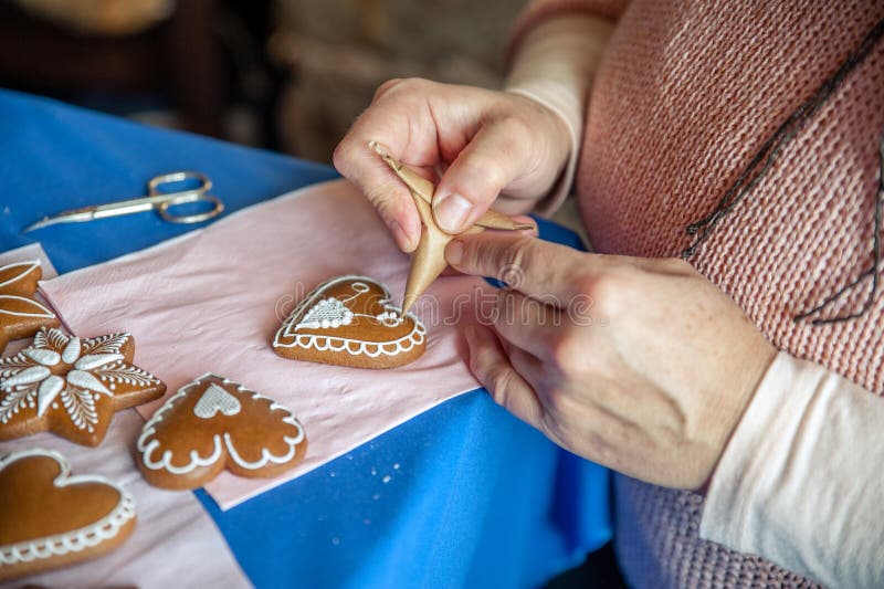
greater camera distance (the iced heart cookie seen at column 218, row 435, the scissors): the scissors
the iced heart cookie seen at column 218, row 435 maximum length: 5.9 centimeters
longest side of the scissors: 9.1 centimeters
